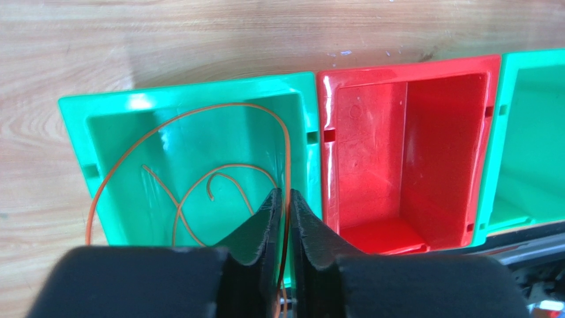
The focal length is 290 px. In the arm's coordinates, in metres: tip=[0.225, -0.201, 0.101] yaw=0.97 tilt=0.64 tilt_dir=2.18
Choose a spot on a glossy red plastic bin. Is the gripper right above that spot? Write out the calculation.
Glossy red plastic bin: at (407, 113)
Where the gripper would land: (256, 154)
Gap right in the picture ≈ 0.136 m
Gap up in the picture ≈ 0.032 m
Picture right, in the arm's axes = (cos(yaw), sin(yaw)) = (cos(0.97), sin(0.97)) = (0.565, 0.825)
Picture up, in the arm's axes = (-sin(yaw), cos(yaw)) = (-0.825, 0.565)
Move = gap right * picture right + gap up * picture up = 0.136 * (0.565, 0.825) + 0.032 * (-0.825, 0.565) = (0.050, 0.130) m
Goal = tip + move = (0.225, -0.201) + (0.050, 0.130) = (0.275, -0.071) m
Distance to move = sqrt(0.050^2 + 0.130^2) = 0.139 m
Lined up (within 0.02 m)? 0.139 >= 0.02, so no
